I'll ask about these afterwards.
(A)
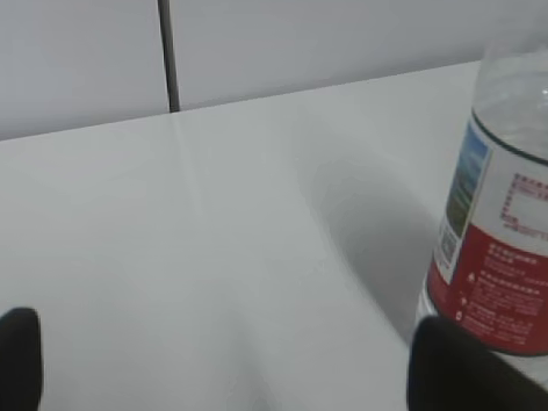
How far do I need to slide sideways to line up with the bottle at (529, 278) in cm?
Approximately 10.5 cm right.

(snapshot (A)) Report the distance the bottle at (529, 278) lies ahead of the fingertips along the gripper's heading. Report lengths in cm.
It's 7.5 cm.

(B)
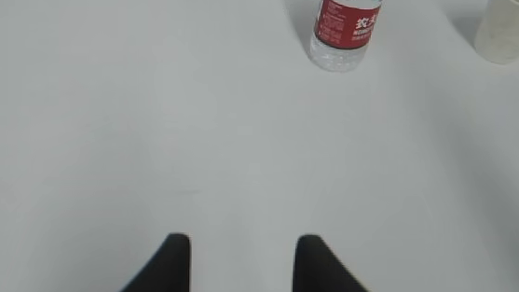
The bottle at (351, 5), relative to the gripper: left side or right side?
I'd say right.

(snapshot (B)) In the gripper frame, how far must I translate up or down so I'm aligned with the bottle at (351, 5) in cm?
Offset is 3.0 cm up.

